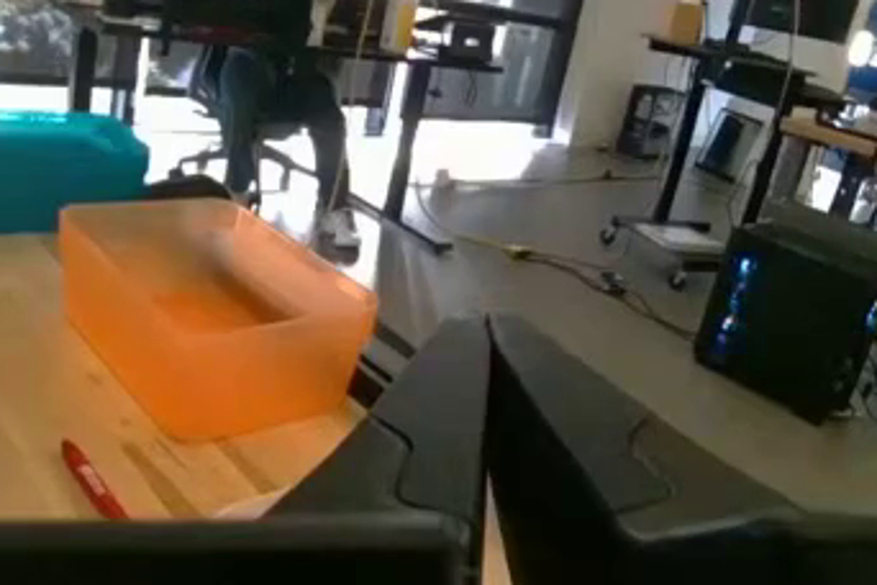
the computer tower located at <793, 311> width (meters):
0.5
Distance (the computer tower located at <793, 311>, the red crayon located at <80, 468>) (meters):
2.6
the computer tower located at <793, 311>/the red crayon located at <80, 468> farther from lens:
computer tower
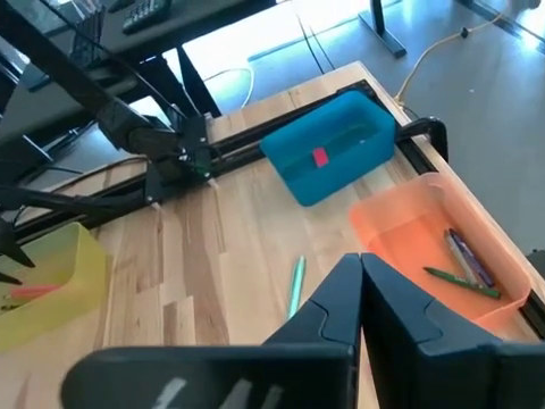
Distance (the blue bin located at <345, 131>, the teal pen located at <296, 282>) (meters):
0.3
the red eraser located at <319, 151>/the teal pen located at <296, 282> farther from lens:
red eraser
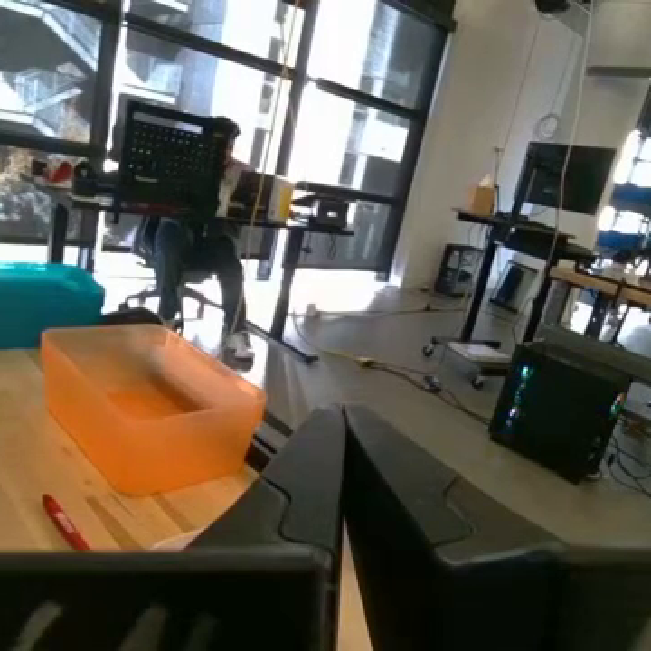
Distance (the computer tower located at <563, 398>, the red crayon located at <69, 532>) (meters):
2.6
the computer tower located at <563, 398>/the red crayon farther from lens:
computer tower
